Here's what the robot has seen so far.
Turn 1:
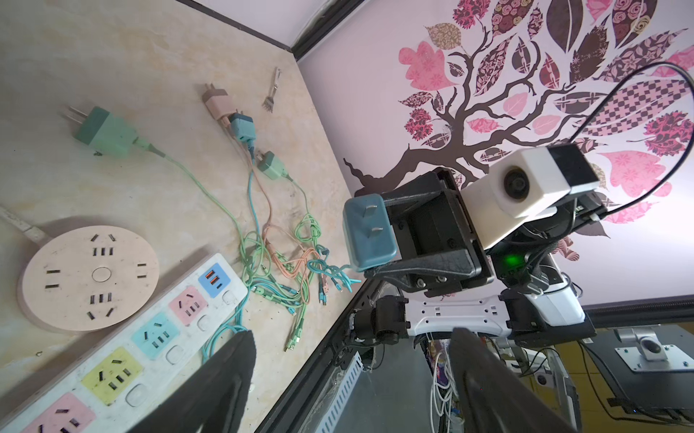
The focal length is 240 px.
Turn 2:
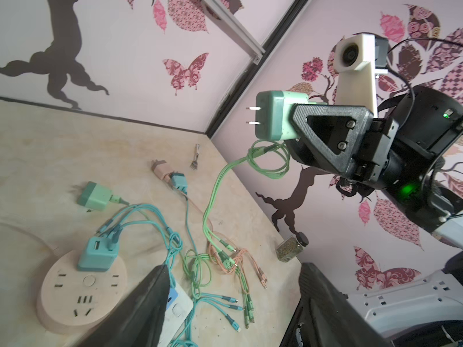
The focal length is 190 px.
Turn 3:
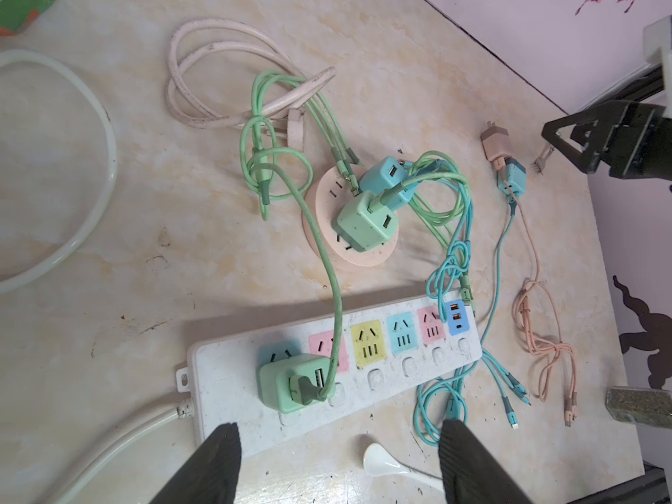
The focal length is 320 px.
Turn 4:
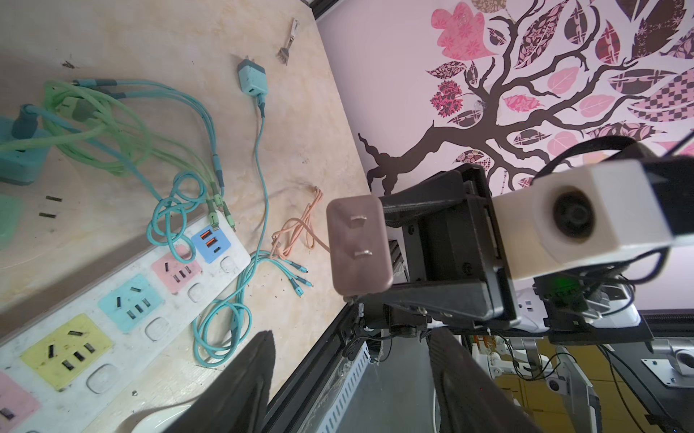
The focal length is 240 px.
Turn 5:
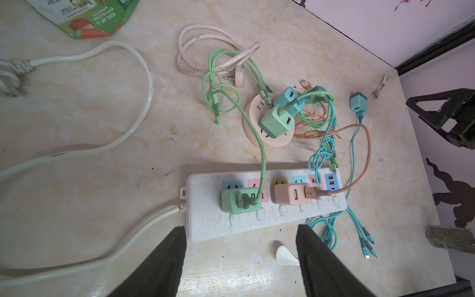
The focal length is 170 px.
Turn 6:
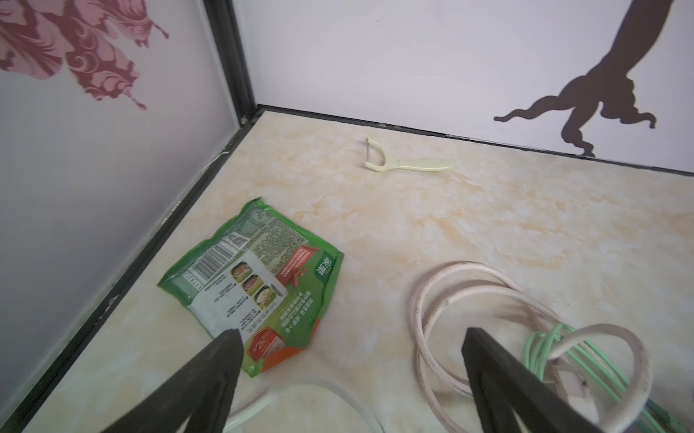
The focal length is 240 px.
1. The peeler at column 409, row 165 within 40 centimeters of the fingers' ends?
yep
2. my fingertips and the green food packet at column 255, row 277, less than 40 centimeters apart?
yep
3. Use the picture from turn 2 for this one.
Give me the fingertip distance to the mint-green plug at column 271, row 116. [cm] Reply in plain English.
Something like 12.2 centimeters.
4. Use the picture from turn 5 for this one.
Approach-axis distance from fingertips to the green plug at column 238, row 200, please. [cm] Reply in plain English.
7.6 centimeters forward.
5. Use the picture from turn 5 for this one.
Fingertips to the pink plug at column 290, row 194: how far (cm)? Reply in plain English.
14.7 centimeters, roughly.
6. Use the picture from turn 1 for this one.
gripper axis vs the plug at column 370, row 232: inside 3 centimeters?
yep
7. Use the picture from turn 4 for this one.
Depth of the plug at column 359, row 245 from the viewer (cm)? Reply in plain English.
I'd estimate 10.6 centimeters.
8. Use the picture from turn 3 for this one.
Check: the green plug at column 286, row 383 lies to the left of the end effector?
yep
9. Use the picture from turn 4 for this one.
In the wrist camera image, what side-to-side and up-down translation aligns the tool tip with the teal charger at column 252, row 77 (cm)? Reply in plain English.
Approximately 15.7 centimeters left and 8.7 centimeters up.
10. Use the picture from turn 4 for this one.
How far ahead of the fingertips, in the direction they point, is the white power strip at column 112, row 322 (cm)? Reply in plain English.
7.6 centimeters.
